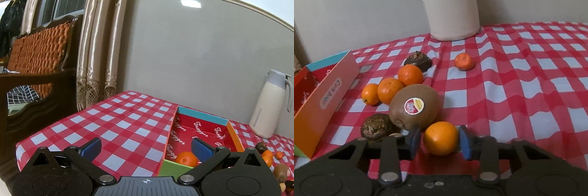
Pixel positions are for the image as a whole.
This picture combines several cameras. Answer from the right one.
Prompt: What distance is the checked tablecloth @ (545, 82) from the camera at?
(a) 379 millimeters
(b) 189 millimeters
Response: b

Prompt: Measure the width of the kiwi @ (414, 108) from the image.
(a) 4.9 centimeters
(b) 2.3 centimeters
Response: a

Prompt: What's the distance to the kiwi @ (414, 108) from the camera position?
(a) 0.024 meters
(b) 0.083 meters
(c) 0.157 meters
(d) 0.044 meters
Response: c

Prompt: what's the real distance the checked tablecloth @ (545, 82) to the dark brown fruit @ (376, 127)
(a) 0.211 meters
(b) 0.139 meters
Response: a

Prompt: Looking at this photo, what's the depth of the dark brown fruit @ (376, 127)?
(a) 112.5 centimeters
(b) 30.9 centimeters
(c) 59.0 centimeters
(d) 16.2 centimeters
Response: d

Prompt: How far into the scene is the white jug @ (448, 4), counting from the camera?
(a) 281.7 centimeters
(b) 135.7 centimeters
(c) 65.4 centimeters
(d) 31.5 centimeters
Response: d

